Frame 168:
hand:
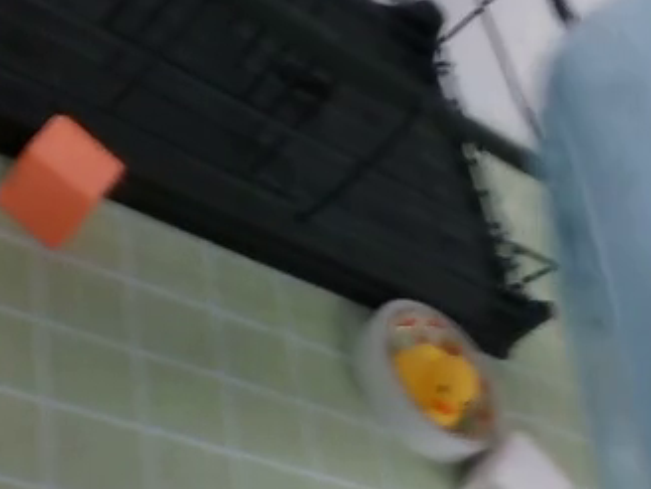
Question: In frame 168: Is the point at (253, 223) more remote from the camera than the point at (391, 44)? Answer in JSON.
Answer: {"estimate": false}

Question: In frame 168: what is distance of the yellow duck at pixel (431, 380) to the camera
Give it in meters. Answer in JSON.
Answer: {"estimate_m": 0.617}

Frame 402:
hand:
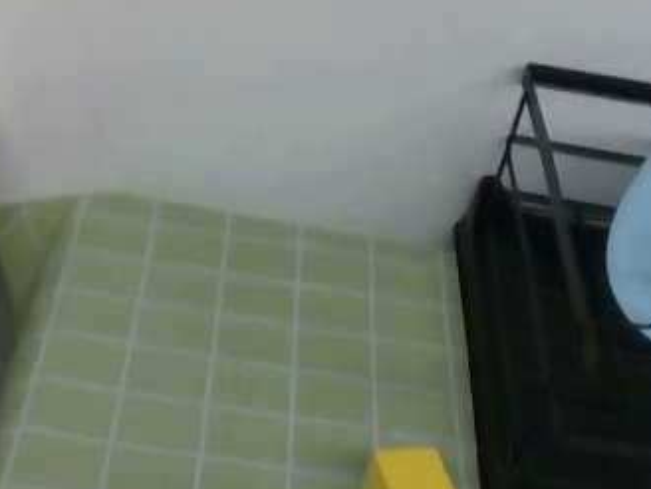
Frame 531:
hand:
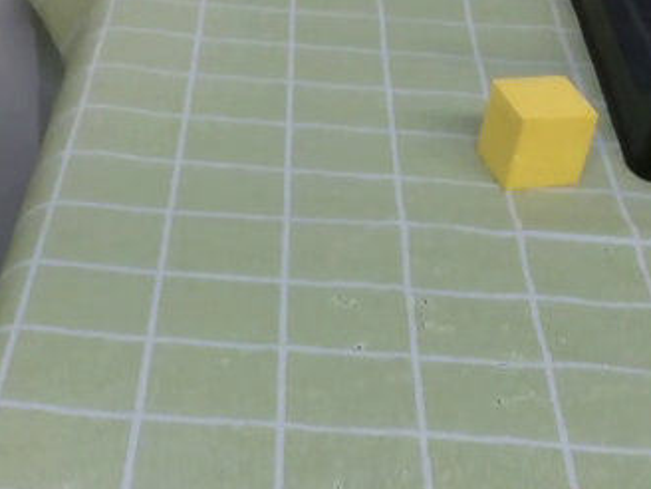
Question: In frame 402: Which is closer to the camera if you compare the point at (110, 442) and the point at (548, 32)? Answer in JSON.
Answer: {"estimate": "point at (110, 442)"}

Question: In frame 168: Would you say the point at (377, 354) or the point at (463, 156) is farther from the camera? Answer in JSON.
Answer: {"estimate": "point at (463, 156)"}

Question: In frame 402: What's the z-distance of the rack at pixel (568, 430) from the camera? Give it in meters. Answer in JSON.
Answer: {"estimate_m": 0.701}

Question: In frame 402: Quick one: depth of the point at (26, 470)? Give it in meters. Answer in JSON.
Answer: {"estimate_m": 0.626}

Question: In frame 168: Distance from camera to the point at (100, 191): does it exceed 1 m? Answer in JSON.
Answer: {"estimate": false}

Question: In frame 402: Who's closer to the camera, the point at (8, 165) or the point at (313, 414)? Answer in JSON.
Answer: {"estimate": "point at (313, 414)"}

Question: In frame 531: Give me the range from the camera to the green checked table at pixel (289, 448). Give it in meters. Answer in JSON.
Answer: {"estimate_m": 0.396}

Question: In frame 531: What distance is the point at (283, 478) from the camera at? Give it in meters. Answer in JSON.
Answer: {"estimate_m": 0.384}

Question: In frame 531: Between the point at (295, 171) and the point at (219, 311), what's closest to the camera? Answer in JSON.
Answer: {"estimate": "point at (219, 311)"}

